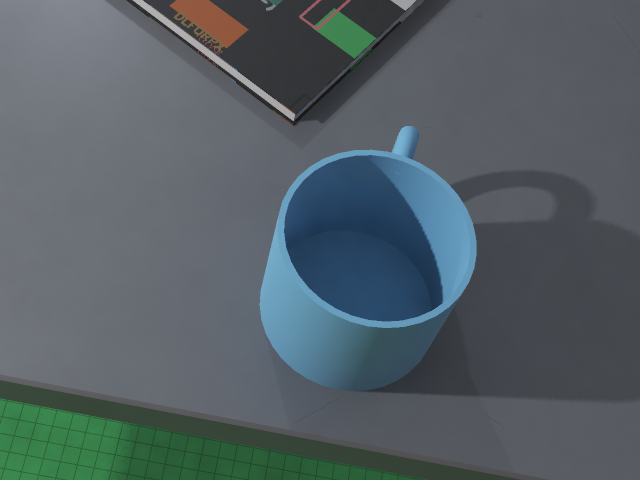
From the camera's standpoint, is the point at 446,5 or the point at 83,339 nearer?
the point at 83,339

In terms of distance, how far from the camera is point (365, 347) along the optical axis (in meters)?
0.471

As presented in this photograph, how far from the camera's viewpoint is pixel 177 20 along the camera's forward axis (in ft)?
1.953

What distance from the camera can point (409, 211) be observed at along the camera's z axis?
52.4cm

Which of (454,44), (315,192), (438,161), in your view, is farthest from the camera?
(454,44)

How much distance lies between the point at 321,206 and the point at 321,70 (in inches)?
4.08

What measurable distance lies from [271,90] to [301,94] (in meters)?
0.017

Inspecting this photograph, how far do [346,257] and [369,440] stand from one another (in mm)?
96

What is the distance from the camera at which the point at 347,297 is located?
53.7cm

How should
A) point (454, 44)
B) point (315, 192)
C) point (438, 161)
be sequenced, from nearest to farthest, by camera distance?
point (315, 192)
point (438, 161)
point (454, 44)

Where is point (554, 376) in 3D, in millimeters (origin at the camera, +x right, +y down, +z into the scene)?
(118, 69, 538)

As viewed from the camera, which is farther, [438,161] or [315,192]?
[438,161]

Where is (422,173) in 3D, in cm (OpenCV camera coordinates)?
(4.8, -3.1, 49.5)

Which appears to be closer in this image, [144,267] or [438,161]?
[144,267]

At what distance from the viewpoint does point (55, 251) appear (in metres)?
0.529

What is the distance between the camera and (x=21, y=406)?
4.722 ft

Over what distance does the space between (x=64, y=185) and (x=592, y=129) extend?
0.299 meters

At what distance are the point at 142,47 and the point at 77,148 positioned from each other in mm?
76

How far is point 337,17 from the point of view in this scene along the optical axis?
0.614 m

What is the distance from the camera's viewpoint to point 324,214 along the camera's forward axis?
21.07 inches

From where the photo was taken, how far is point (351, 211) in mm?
539

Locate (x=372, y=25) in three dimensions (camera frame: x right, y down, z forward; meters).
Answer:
(0.030, -0.124, 0.615)

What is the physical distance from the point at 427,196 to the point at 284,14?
6.52 inches
